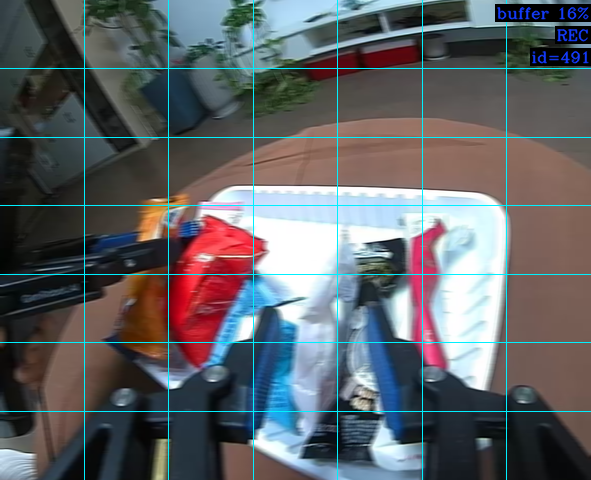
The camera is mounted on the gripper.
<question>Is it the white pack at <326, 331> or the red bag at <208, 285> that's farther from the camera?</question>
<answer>The red bag is further.</answer>
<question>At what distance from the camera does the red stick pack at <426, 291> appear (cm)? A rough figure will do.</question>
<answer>I'd say 13 centimeters.</answer>
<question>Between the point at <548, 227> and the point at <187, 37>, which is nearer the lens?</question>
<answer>The point at <548, 227> is nearer the lens.</answer>
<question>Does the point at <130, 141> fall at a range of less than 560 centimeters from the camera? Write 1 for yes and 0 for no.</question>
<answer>1</answer>
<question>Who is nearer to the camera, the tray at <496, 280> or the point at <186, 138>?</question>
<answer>The tray at <496, 280>, it seems.</answer>
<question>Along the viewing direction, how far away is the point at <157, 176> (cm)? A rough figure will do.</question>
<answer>The depth is 188 centimeters.</answer>
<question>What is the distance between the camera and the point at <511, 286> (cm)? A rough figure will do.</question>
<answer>Close to 16 centimeters.</answer>
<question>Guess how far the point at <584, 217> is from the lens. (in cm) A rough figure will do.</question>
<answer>Maybe 15 centimeters.</answer>
